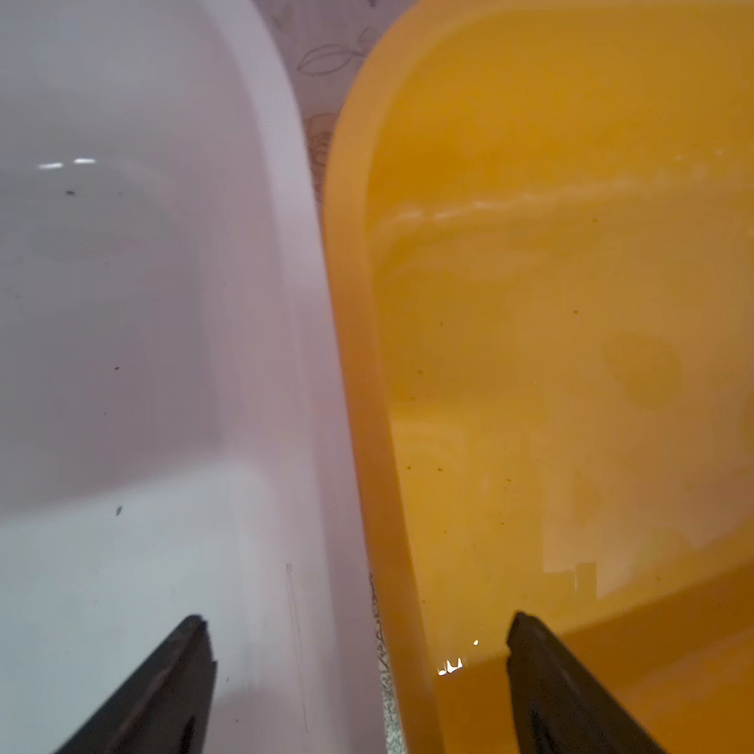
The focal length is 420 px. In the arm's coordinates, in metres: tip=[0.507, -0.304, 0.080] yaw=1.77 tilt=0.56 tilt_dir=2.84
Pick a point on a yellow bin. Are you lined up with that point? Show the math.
Yellow bin: pixel (654, 208)
Where the gripper would land: (322, 546)
Gap right in the image ≈ 0.133 m
Gap up in the image ≈ 0.119 m
Image right, in the arm's axes = (cos(yaw), sin(yaw)) = (cos(1.77), sin(1.77)) = (-0.198, 0.980)
Image up, in the arm's axes = (-sin(yaw), cos(yaw)) = (-0.980, -0.198)
Move = gap right * image right + gap up * image up = 0.133 * (-0.198, 0.980) + 0.119 * (-0.980, -0.198) = (-0.143, 0.107) m
Goal = tip + move = (0.507, -0.304) + (-0.143, 0.107) = (0.364, -0.197) m
Distance to move = sqrt((-0.143)^2 + 0.107^2) = 0.179 m
Lined up (within 0.02 m)? 0.179 >= 0.02, so no
